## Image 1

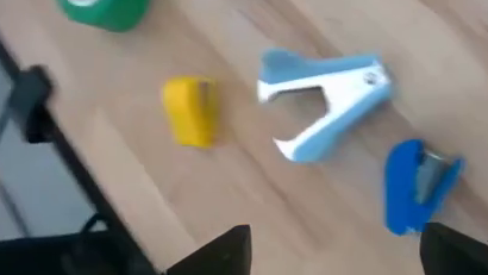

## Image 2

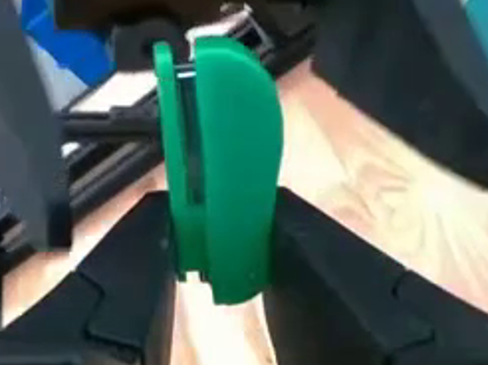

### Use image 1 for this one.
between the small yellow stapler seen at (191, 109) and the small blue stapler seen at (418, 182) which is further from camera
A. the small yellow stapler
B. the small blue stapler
A

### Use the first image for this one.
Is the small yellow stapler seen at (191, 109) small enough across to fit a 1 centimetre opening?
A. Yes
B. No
B

